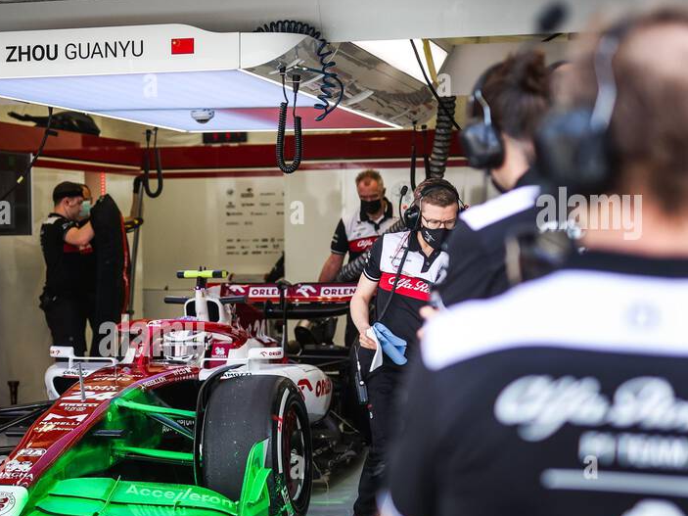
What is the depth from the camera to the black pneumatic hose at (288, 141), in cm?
627.9
